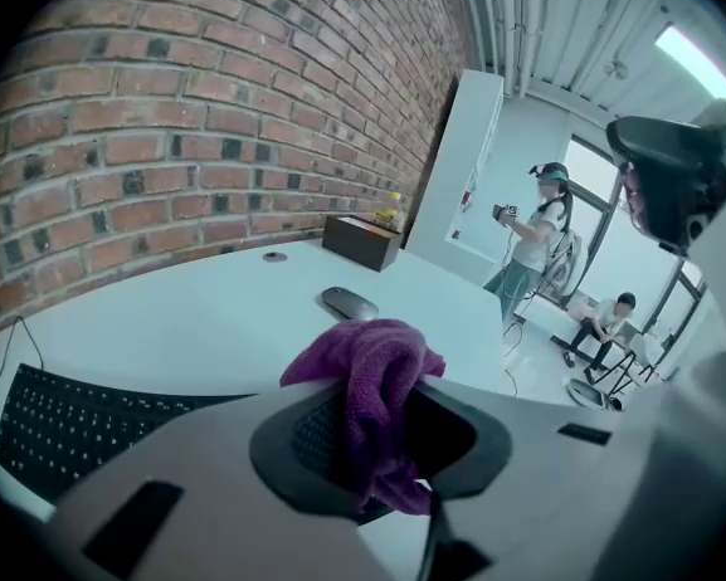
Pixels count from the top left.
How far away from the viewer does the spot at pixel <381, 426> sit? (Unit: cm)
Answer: 8.3 centimetres
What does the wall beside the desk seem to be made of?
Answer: The wall seems to be made of reddish-brown bricks.
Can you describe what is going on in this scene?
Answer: A gripper is holding a purple cloth above a white desk that has a keyboard, a mouse and a dark box on it. A brick wall runs along the left behind the desk. In the background, one person stands wearing a headset and holding a device, while another person sits near the windows.
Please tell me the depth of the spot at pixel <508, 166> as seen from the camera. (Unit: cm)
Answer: 154.5 centimetres
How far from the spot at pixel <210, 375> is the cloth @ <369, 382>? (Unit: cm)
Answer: 19.6 centimetres
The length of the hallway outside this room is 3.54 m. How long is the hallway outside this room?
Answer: The hallway outside this room is 3.54 m long.
